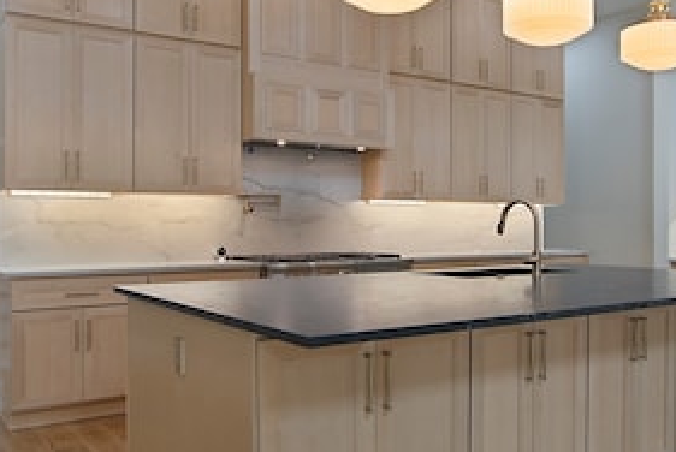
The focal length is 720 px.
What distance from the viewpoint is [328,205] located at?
576 cm

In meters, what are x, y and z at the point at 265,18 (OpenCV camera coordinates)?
(-0.49, -1.45, 5.03)

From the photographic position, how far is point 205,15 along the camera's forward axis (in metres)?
4.92

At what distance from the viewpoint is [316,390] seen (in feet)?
6.76

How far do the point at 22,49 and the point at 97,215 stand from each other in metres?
1.15

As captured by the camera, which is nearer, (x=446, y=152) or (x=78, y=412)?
(x=78, y=412)

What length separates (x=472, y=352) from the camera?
7.68ft

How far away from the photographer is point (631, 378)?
282 centimetres

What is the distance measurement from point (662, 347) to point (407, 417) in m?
1.37

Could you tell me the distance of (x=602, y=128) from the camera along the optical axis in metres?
7.53

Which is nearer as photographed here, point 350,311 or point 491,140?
point 350,311

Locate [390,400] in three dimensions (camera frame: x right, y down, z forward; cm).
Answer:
(17, 53, 218)

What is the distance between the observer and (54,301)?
13.8 ft

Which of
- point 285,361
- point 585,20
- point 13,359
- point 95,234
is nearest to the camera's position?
point 285,361

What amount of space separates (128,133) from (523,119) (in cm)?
354

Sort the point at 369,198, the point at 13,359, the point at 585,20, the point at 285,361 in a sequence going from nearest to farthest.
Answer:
the point at 285,361
the point at 585,20
the point at 13,359
the point at 369,198

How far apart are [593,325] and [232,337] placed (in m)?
1.40

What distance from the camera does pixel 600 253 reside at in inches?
297

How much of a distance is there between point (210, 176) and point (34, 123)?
1.12 metres

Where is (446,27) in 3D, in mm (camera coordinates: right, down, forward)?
(933, -1684, 5989)

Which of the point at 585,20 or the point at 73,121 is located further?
the point at 73,121

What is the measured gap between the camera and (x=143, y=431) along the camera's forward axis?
280 cm

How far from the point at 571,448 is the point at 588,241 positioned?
213 inches
